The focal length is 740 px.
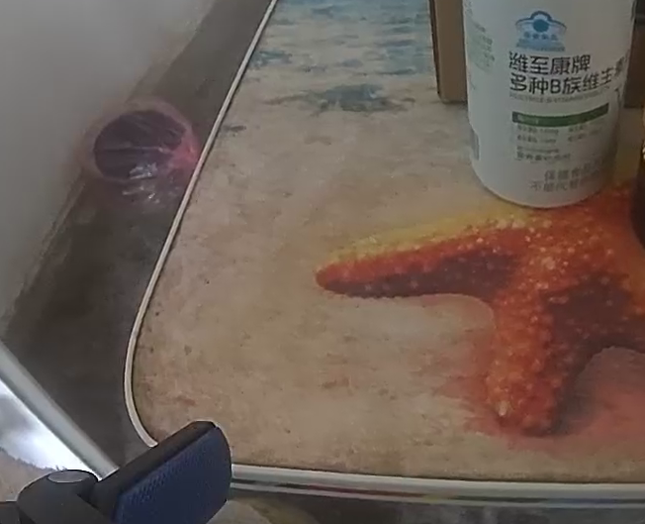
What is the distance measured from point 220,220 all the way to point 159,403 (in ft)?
0.241

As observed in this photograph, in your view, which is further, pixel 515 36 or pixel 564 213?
pixel 564 213

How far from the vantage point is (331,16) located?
33.7 cm

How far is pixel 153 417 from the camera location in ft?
0.715

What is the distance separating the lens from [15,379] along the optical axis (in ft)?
1.847

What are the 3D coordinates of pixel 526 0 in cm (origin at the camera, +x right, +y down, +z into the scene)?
(5.1, -6.9, 18.0)

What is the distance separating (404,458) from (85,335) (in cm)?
74.9

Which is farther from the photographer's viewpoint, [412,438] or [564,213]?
[564,213]

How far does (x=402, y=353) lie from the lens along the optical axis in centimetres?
21.5

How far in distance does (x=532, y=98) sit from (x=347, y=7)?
16.2cm

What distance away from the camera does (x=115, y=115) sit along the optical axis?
38.63 inches

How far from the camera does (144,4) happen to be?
3.620 ft

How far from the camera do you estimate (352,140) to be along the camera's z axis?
278 mm

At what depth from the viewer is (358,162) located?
10.64 inches

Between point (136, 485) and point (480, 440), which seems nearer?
point (136, 485)

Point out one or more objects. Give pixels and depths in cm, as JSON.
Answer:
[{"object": "white vitamin bottle", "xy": [550, 33], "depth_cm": 18.5}]

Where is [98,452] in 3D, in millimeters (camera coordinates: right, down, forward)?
(-207, 168, 637)

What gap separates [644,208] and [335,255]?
0.329 feet
